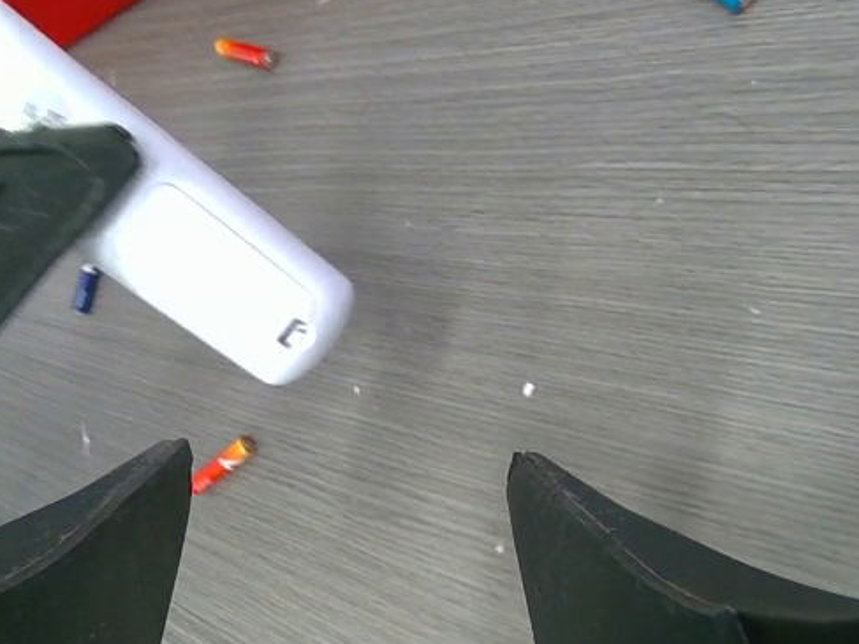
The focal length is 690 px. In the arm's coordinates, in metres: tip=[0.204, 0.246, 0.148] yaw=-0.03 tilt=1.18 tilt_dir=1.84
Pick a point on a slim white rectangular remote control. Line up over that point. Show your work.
Slim white rectangular remote control: pixel (183, 241)
Going straight down, the gripper lands at: (561, 494)
Error right in the image ≈ -0.063 m
Error up in the image ≈ 0.068 m
Image right, in the arm's axes = (cos(yaw), sin(yaw)) = (cos(-0.03), sin(-0.03)) = (1.000, -0.030)
Image up, in the arm's axes = (-sin(yaw), cos(yaw)) = (0.030, 1.000)
Move = error right × image right + error up × image up = -0.063 × (1.000, -0.030) + 0.068 × (0.030, 1.000) = (-0.061, 0.070) m
Target = tip + move = (0.204, 0.246) + (-0.061, 0.070) = (0.143, 0.316) m
Distance to move = √((-0.061)² + 0.070²) = 0.093 m
Lined up already (within 0.02 m)? 0.093 ≥ 0.02, so no
